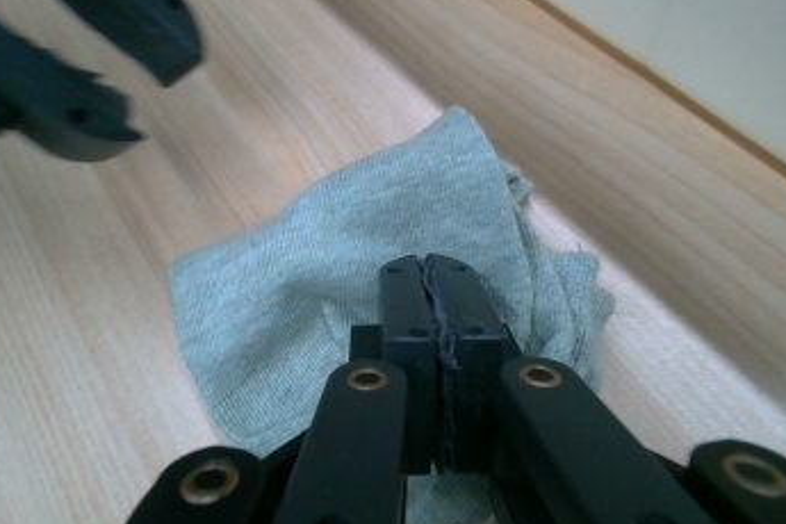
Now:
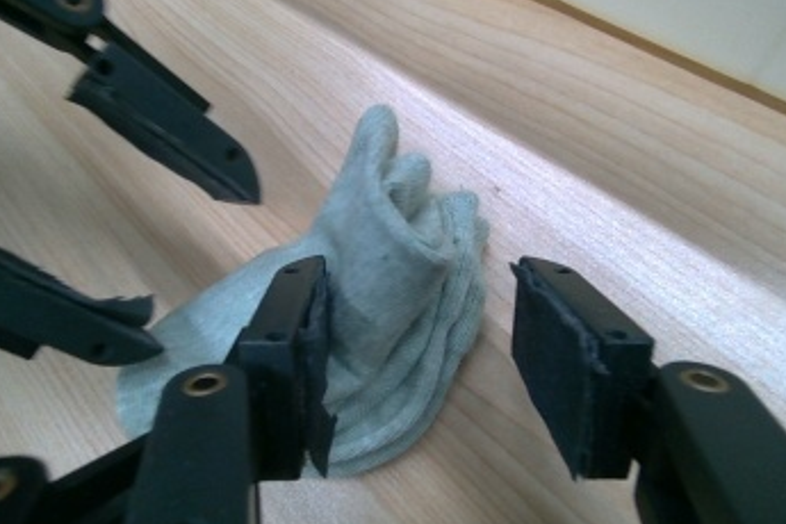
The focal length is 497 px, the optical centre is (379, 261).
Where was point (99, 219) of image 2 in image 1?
[105, 232]
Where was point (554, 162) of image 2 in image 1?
[613, 261]
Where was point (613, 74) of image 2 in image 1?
[697, 166]
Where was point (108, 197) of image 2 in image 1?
[118, 208]
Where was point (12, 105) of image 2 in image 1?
hidden
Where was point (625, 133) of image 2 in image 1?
[700, 240]
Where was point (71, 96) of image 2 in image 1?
moved
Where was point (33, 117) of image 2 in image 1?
hidden
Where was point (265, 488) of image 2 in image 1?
out of view
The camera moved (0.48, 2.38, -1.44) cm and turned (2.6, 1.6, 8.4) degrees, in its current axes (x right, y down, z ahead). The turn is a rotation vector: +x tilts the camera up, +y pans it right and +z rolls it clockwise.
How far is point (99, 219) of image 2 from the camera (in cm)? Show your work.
In image 1: (105, 232)
Lens distortion: small
With the camera's turn undone = (105, 232) rotated by (-2.6, -1.6, -8.4) degrees = (87, 296)
Shift in y = 296 - 219 = 77 px
Pixels from centre = 296 - 261 = 35 px
Depth = (focal length · move down - pixels from centre · move ahead) / shift = (497 · 2.38 - 35 · (-1.44)) / 77 = (1182.86 - (-50.4)) / 77 = 1233.26 / 77 = 16.0 cm
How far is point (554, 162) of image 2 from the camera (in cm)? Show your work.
In image 1: (613, 261)
Lens distortion: small
With the camera's turn undone = (613, 261) rotated by (-2.6, -1.6, -8.4) degrees = (595, 251)
Shift in y = 251 - 162 = 89 px
Pixels from centre = 251 - 261 = -10 px
Depth = (focal length · move down - pixels from centre · move ahead) / shift = (497 · 2.38 - (-10) · (-1.44)) / 89 = (1182.86 - 14.4) / 89 = 1168.46 / 89 = 13.1 cm
